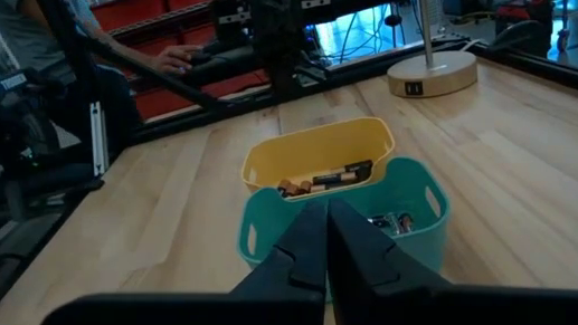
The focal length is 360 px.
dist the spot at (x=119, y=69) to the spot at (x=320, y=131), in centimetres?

54 centimetres

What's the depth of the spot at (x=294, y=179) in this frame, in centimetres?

41 centimetres

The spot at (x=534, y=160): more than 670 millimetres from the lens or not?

no

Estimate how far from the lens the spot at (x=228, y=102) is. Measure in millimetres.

737 millimetres

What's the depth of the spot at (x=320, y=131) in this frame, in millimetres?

399 millimetres

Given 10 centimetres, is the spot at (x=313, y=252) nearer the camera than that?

yes

